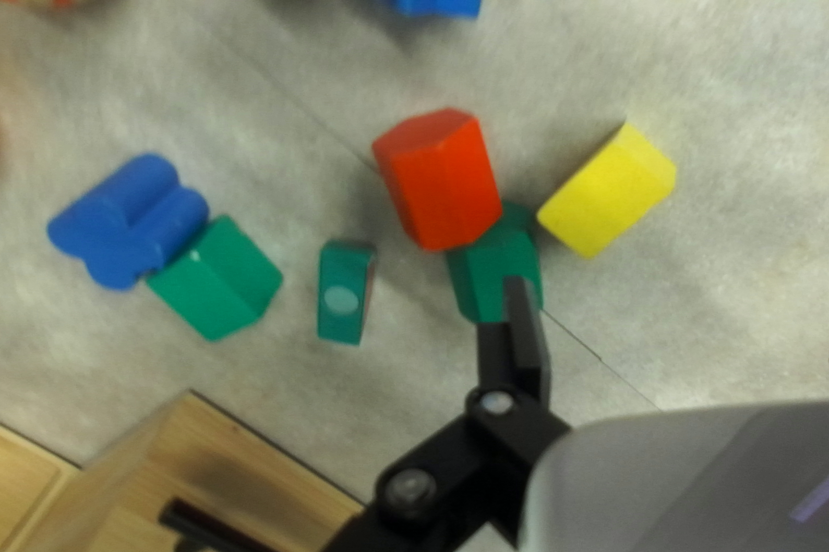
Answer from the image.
Does the green block @ <219, 284> measure wider than 0.9 in across? Reply YES or NO. YES
How wide is the red block @ <431, 153>, for grasping purposes? Use inches. 1.5 in
What's the span of the yellow block @ <622, 182> along its longest direction? Use inches. 1.9 in
Given the red block @ <431, 153> and the green block @ <219, 284>, return the one farther from the camera. the green block
how far is it the green block @ <219, 284> to the yellow block @ <622, 182>
Use inches. 6.6 in
Depth estimate for the yellow block @ <622, 182>, please. Use inches. 7.6 in
